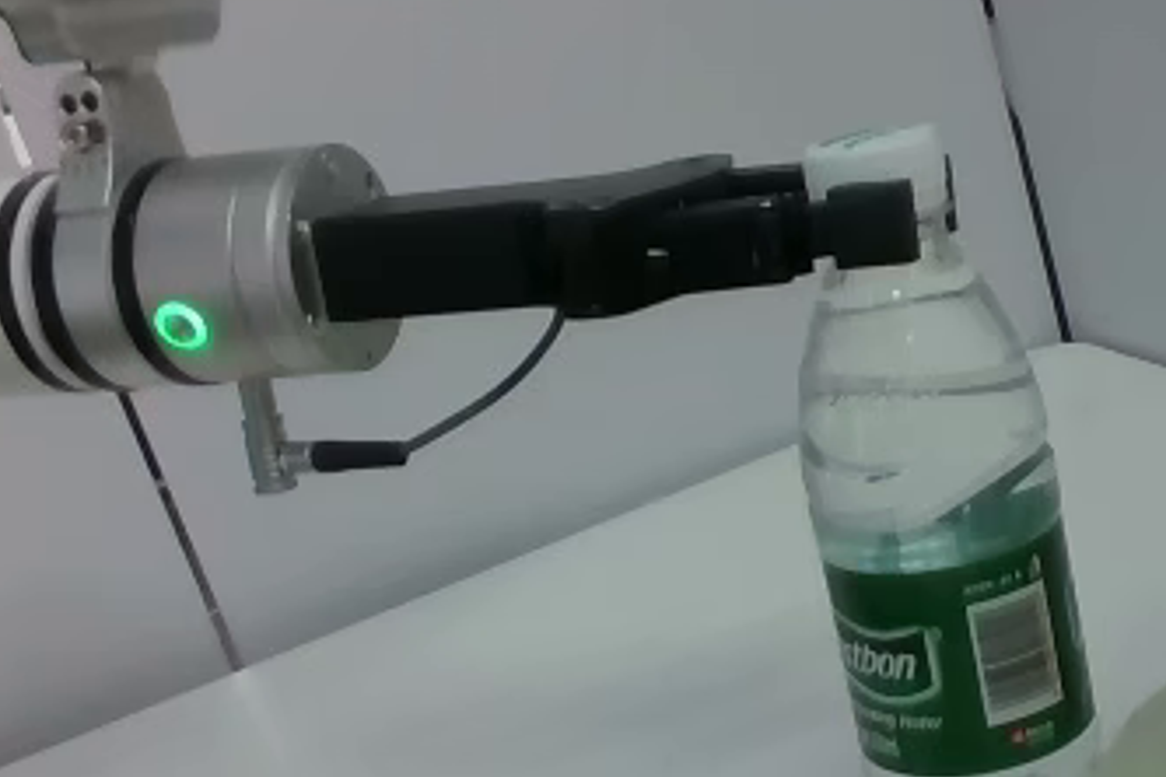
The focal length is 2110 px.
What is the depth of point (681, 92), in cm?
89.9
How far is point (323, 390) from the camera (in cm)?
87.4
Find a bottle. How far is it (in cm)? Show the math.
Pixel: (936, 502)
Opposite edges: (812, 523), (1054, 481)
Span in the image = √((1054 − 812)² + (523 − 481)²) = 246 px
Actual span ≈ 5.9 cm
Depth = focal length × actual span / span in the image = 2110 × 5.9 / 246 = 50.6 cm
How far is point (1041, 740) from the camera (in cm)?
51.0
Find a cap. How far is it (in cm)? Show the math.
Pixel: (873, 155)
Opposite edges: (808, 183), (947, 167)
Span in the image = √((947 − 808)² + (183 − 167)²) = 140 px
Actual span ≈ 3.2 cm
Depth = focal length × actual span / span in the image = 2110 × 3.2 / 140 = 48.2 cm
